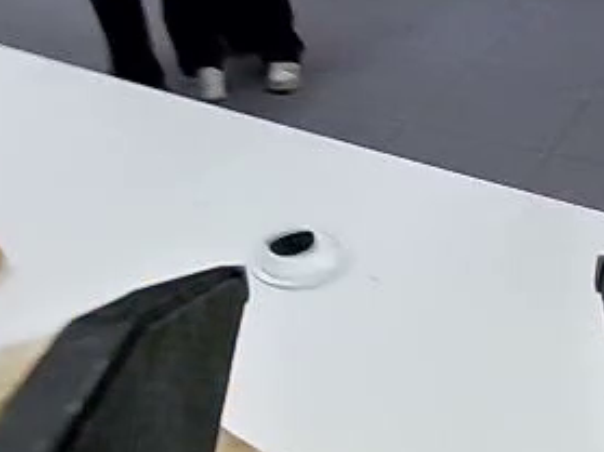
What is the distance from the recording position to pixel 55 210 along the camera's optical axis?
44.9cm

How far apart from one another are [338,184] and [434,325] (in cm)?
14.0

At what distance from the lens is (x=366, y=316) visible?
336mm

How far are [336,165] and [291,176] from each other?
0.103ft

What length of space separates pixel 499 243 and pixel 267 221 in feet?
0.463

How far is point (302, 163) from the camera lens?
1.517 ft

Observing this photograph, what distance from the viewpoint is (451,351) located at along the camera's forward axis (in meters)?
0.311

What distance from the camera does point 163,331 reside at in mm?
80

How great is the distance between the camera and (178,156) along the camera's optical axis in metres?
0.487

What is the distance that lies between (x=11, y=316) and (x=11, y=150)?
187 mm

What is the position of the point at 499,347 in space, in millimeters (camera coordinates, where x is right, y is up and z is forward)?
(95, -59, 309)

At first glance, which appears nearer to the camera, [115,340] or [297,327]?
[115,340]

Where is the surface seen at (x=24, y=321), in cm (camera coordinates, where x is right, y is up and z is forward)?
(-13.3, -4.6, 36.8)

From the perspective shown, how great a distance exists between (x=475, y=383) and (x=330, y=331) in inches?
3.02

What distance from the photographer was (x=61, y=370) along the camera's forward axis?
0.072 metres

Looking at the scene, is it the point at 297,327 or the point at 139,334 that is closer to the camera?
the point at 139,334

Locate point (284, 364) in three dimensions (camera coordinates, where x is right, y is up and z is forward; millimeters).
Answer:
(-7, -64, 318)

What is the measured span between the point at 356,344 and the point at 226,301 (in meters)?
0.233

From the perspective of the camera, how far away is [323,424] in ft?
0.940

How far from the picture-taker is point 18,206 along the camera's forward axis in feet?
1.507
